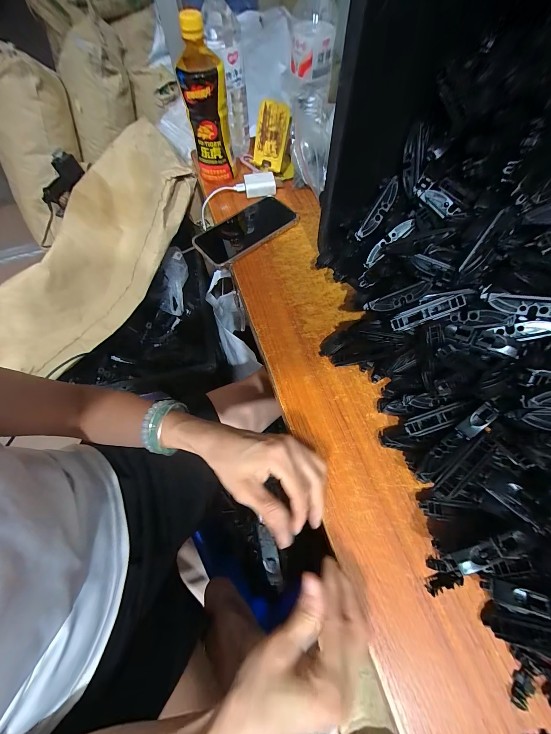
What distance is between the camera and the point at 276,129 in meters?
0.46

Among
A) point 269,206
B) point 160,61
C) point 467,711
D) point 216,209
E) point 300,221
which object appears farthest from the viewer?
point 160,61

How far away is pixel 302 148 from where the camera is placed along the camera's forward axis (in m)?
0.43

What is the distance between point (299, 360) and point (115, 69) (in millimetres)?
1232

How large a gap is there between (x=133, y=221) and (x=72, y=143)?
2.320ft

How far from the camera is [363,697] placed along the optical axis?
505mm

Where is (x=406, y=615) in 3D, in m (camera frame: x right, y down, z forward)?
(0.116, 0.221, 0.240)

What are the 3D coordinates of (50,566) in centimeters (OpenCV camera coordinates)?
(-17.1, 15.2, 20.6)

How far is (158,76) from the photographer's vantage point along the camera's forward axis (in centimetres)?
92.4

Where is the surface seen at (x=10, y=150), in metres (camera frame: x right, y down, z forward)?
(-0.924, -0.755, 0.945)

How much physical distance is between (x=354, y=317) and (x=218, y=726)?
393mm

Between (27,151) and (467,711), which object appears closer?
(467,711)

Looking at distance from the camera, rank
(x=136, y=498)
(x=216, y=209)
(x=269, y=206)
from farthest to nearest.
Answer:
(x=269, y=206) → (x=216, y=209) → (x=136, y=498)

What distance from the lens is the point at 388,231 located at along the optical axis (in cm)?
34.5

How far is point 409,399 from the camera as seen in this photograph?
0.29 meters

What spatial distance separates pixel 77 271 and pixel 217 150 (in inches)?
18.17

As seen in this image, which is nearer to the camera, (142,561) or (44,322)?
(142,561)

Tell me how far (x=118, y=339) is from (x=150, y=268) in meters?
0.23

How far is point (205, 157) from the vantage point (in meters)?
0.47

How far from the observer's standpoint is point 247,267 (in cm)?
42.4

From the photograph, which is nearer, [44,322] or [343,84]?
[343,84]

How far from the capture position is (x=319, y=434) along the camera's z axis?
30.9 centimetres

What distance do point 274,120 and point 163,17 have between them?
2.572 ft
